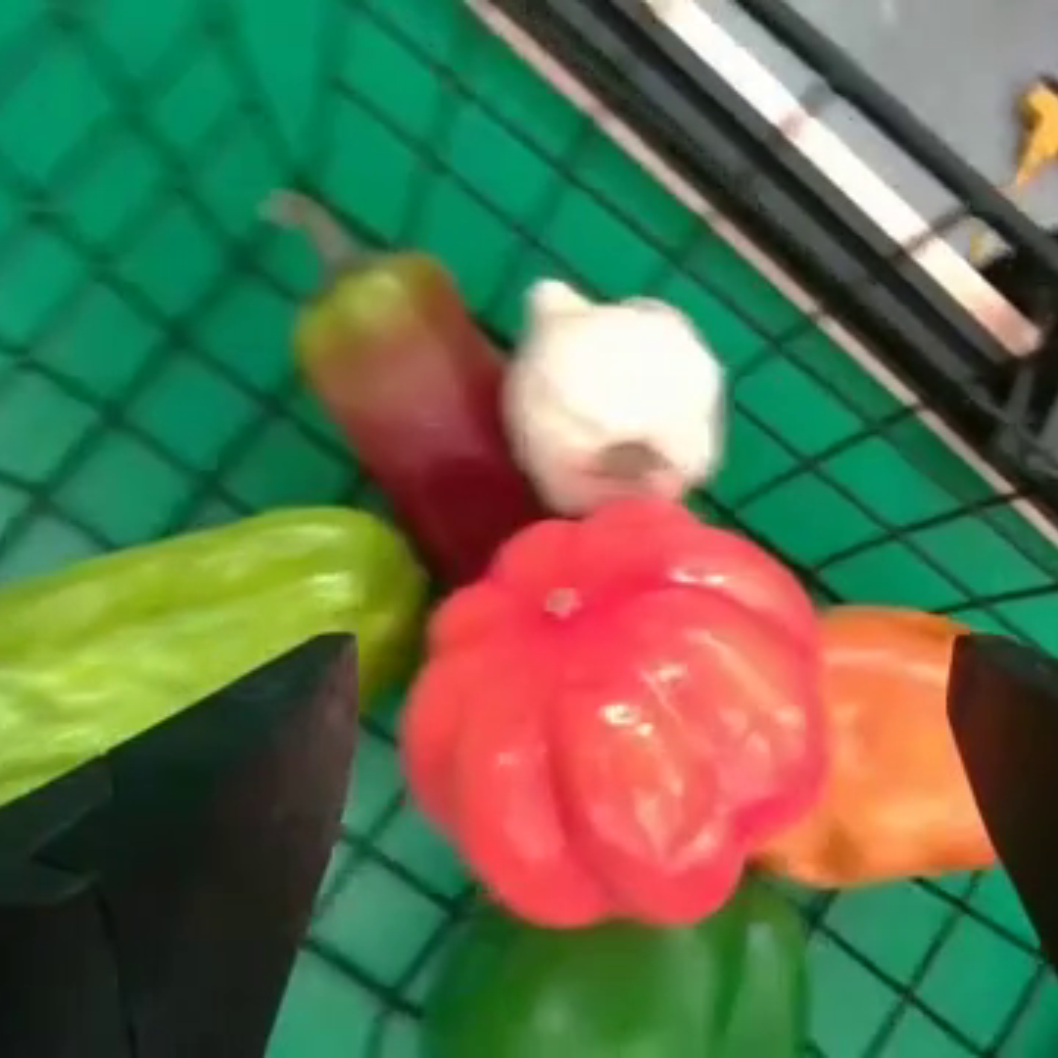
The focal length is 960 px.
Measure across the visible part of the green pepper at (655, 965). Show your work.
Real span ≈ 8.5 cm
Endpoints: (445, 965), (806, 965)
Apparent span = 806 − 445 = 361 px
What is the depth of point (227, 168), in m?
0.25
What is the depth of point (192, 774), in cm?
7.2
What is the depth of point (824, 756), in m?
0.16
